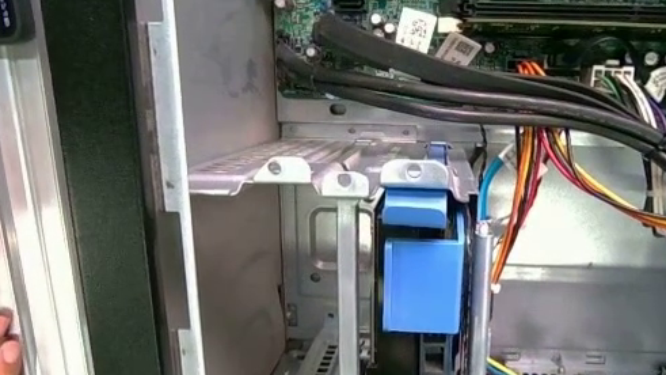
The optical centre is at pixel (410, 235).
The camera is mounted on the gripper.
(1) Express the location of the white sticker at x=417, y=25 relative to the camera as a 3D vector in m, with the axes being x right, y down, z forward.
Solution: 0.003, -0.076, 0.195
